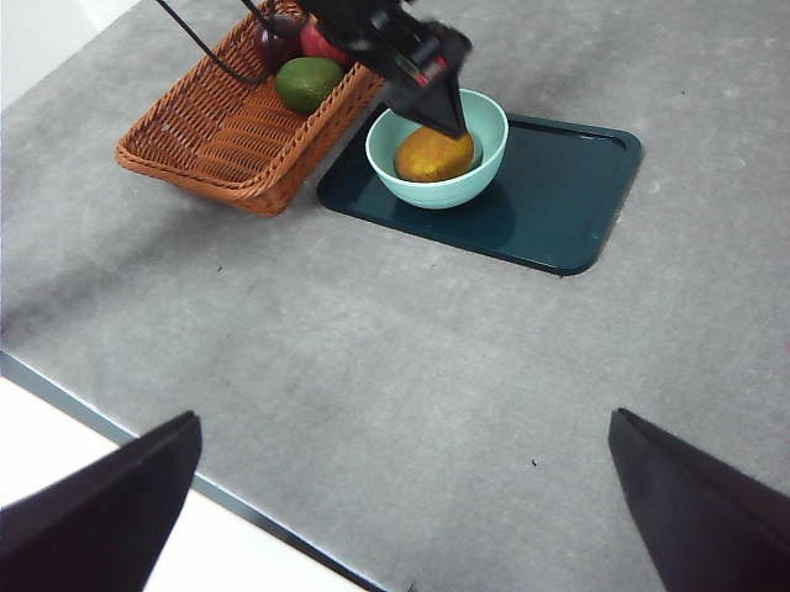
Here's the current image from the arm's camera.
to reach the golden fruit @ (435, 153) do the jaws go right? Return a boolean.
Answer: True
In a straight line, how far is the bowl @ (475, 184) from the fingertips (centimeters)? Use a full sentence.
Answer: The bowl @ (475, 184) is located 35 cm from the end effector's fingertips.
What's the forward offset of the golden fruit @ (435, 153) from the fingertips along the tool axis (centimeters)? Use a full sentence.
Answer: The fingertips would come level with the golden fruit @ (435, 153) after a forward move of 37 cm.
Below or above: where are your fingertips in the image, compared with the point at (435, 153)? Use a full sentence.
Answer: The fingertips appear below the point at (435, 153) in the image.
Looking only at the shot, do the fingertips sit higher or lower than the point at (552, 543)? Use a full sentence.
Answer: In the shot, the fingertips appear higher than the point at (552, 543).
